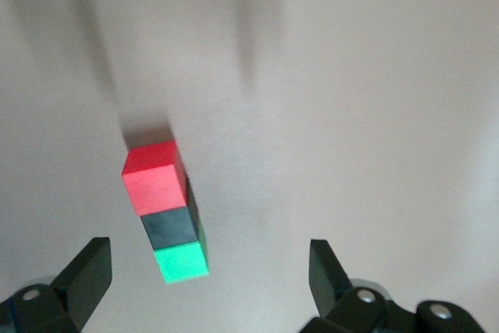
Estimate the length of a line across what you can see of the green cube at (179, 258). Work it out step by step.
Actual span ≈ 3.3 cm
Endpoints: (159, 265), (205, 250)
Span in the image = √((205 − 159)² + (265 − 250)²) = 48 px
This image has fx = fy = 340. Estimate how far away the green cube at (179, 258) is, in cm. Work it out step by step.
Distance from the camera = focal length × actual span / span in the image = 340 × 3.3 / 48 = 23.4 cm
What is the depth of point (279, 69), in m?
0.221
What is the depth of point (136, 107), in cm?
22.7
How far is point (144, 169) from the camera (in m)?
0.202
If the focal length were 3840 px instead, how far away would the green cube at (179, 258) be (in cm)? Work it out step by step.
Distance from the camera = focal length × actual span / span in the image = 3840 × 3.3 / 48 = 264.0 cm
